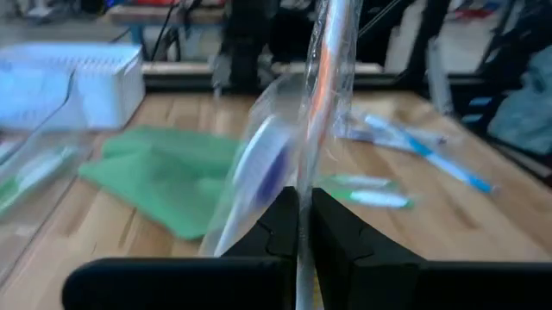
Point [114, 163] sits 0.319 m from the camera.
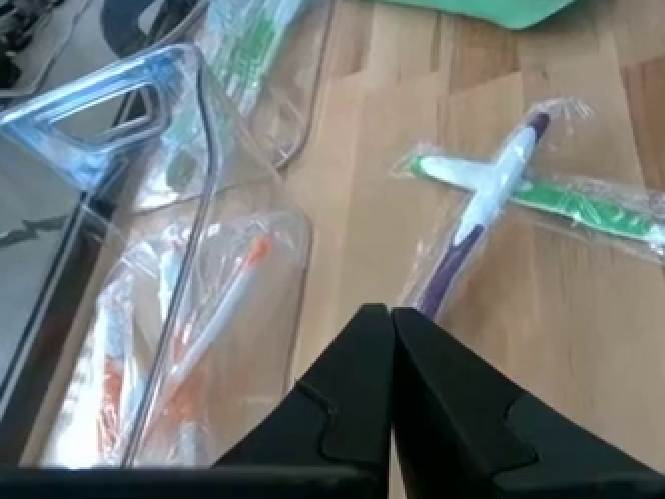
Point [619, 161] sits 0.262 m from the camera.
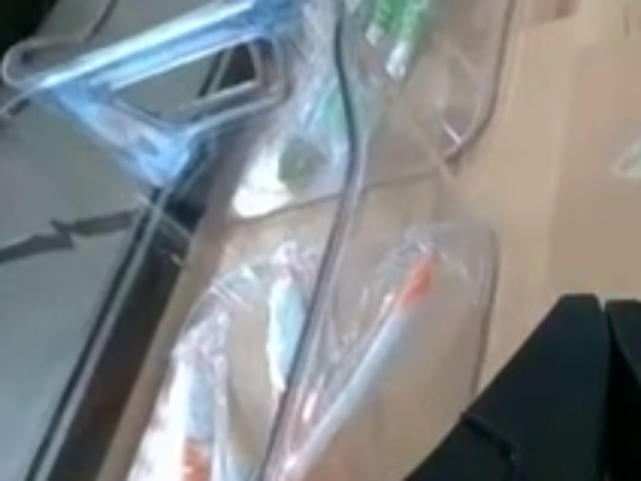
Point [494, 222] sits 0.340 m from the camera.
